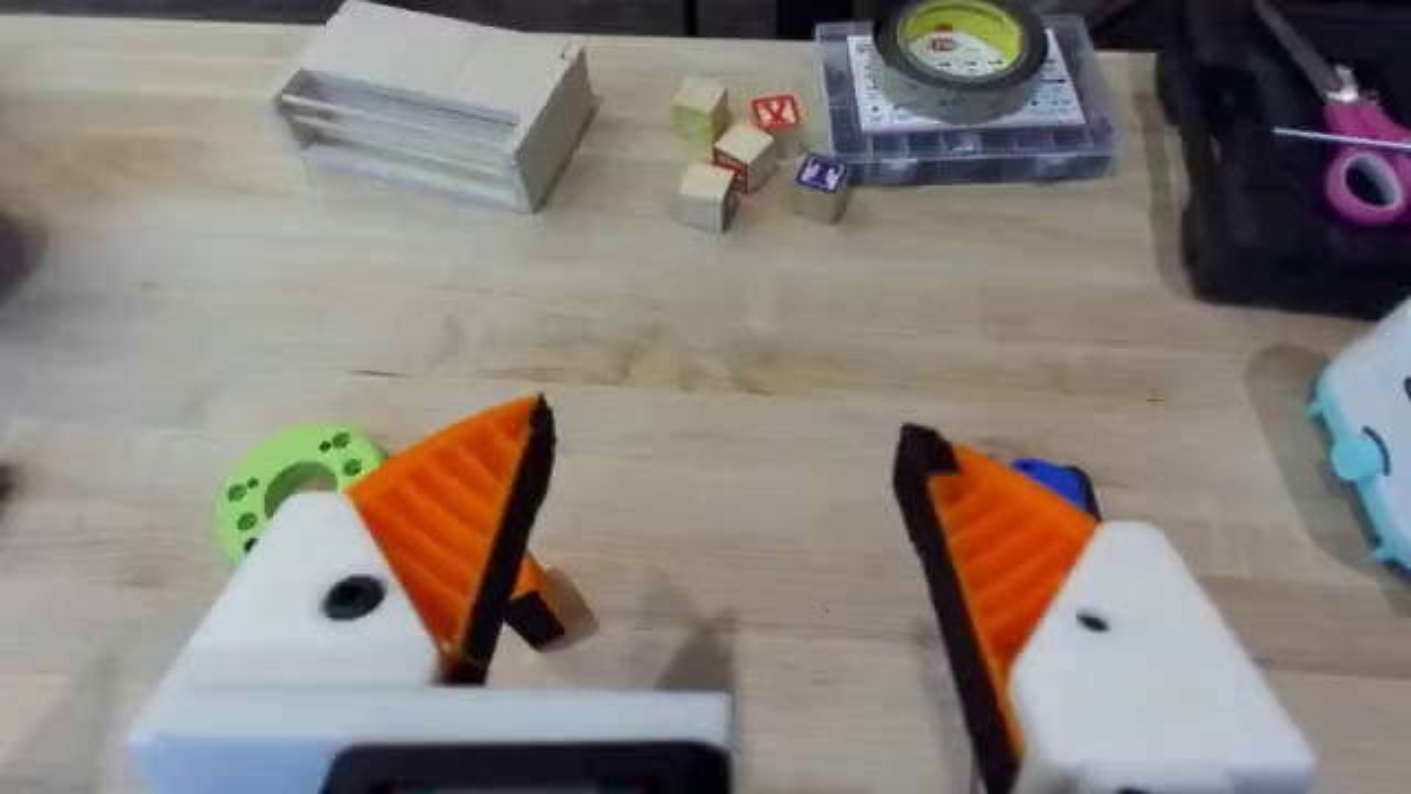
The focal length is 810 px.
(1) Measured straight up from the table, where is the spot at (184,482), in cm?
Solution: 0.0
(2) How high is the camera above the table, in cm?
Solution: 41.4
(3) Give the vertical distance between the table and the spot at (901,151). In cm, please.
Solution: 3.2
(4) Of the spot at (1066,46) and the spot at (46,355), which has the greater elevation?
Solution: spot at (1066,46)
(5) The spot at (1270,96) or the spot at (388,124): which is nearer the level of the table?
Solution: spot at (388,124)
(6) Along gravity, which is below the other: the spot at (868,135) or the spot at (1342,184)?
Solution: spot at (868,135)
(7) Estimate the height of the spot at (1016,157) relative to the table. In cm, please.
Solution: 2.8
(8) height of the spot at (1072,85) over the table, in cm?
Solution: 3.5
